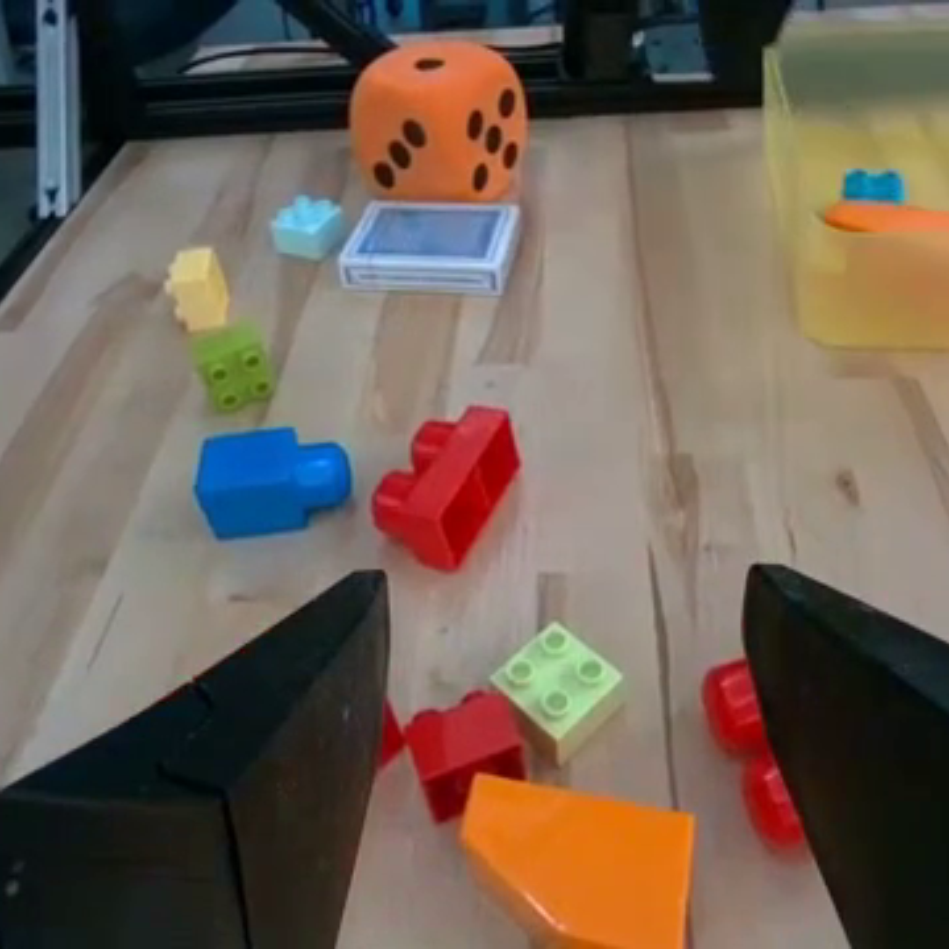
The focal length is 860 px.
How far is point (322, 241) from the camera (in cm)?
50.4
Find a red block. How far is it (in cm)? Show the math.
Pixel: (436, 502)
Endpoints: (405, 545), (496, 409)
Span in the image = √((496 - 405)² + (545 - 409)²) = 164 px
Real span ≈ 6.7 cm
Depth = focal length · real span / span in the image = 860 · 6.7 / 164 = 35.1 cm
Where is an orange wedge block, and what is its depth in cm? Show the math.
Pixel: (575, 855)
Endpoints: (465, 850), (688, 891)
Span in the image = √((688 - 465)² + (891 - 850)²) = 227 px
Real span ≈ 6.0 cm
Depth = focal length · real span / span in the image = 860 · 6.0 / 227 = 22.7 cm
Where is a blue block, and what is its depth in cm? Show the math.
Pixel: (272, 478)
Endpoints: (195, 490), (349, 471)
Span in the image = √((349 - 195)² + (490 - 471)²) = 155 px
Real span ≈ 6.1 cm
Depth = focal length · real span / span in the image = 860 · 6.1 / 155 = 33.8 cm
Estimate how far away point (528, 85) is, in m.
0.62
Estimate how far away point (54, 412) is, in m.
0.42
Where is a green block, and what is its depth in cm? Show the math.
Pixel: (557, 681)
Endpoints: (519, 651), (598, 729)
Span in the image = √((598 - 519)² + (729 - 651)²) = 111 px
Real span ≈ 3.6 cm
Depth = focal length · real span / span in the image = 860 · 3.6 / 111 = 27.9 cm
